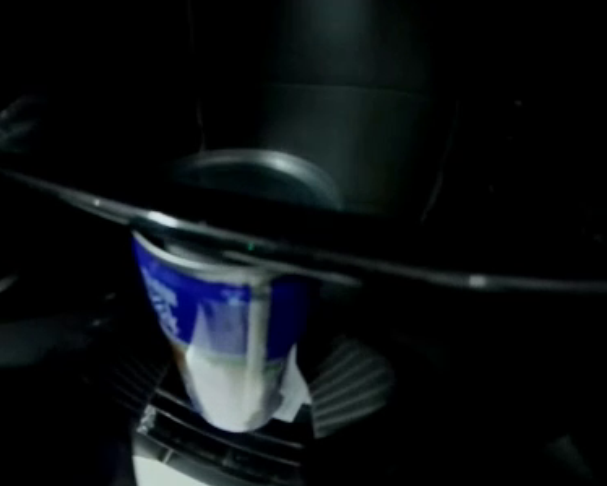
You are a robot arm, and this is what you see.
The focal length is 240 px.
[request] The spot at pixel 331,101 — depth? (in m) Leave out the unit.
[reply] 0.219
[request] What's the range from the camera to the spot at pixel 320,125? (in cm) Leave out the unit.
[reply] 23.7
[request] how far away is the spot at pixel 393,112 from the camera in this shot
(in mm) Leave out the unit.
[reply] 220
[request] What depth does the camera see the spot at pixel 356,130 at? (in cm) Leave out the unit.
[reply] 23.7
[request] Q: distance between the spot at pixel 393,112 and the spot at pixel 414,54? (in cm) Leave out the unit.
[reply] 5.8
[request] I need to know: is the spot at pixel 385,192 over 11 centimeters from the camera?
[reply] Yes.
